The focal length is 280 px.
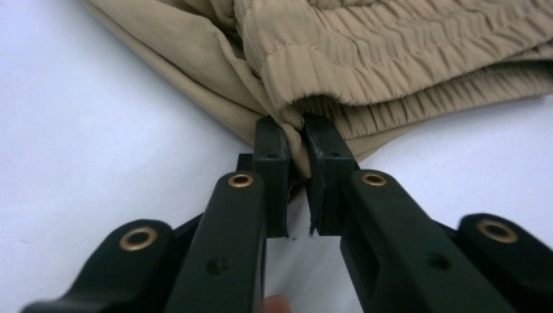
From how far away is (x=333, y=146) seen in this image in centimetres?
9.2

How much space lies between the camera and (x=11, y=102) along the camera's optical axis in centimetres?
13.4

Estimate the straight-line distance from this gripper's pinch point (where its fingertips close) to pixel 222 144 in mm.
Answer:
39

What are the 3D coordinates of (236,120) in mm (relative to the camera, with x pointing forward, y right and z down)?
(125, -18, -16)

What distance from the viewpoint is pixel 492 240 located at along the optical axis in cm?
6.1

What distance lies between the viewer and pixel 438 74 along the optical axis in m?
0.139

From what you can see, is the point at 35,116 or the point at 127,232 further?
the point at 35,116

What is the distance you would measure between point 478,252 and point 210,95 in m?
0.108

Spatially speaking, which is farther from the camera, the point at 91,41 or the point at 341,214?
the point at 91,41

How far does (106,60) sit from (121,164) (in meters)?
0.060

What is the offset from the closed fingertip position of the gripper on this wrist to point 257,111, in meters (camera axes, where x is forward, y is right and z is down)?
(0.017, -0.013, -0.015)

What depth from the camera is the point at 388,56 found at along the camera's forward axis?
13.9cm

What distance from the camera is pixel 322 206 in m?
0.089

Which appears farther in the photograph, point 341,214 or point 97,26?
point 97,26

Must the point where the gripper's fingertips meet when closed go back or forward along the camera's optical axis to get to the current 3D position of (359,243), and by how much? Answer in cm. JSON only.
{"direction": "back", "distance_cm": 2.7}

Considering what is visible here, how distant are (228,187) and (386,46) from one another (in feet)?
0.363

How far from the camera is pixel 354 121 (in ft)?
0.459

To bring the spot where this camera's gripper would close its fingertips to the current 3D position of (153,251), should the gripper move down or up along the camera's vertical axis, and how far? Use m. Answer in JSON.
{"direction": "down", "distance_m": 0.024}

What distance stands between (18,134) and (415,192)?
197 millimetres

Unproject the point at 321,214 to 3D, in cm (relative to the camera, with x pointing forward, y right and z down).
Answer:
(9.0, 1.4, 1.8)

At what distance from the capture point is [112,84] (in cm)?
14.3

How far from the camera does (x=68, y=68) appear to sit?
14.3cm

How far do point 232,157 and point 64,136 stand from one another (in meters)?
0.080

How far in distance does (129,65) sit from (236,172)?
4.21 inches

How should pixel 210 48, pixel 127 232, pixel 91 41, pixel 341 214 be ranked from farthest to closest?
pixel 91 41 > pixel 210 48 > pixel 341 214 > pixel 127 232

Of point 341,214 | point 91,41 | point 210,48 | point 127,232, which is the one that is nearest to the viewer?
point 127,232

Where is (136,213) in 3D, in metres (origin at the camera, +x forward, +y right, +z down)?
(0.124, -0.062, 0.025)
